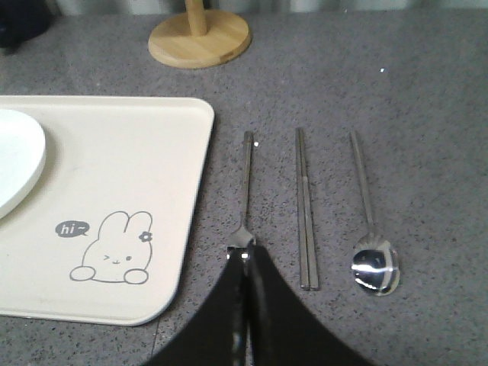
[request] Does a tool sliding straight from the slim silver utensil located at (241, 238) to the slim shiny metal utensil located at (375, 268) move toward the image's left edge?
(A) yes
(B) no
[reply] B
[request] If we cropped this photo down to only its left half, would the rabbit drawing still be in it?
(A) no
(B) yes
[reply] B
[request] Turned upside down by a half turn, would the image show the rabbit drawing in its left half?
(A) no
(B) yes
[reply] A
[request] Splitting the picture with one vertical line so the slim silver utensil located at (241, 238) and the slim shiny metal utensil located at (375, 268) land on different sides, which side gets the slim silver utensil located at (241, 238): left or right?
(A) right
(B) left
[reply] B
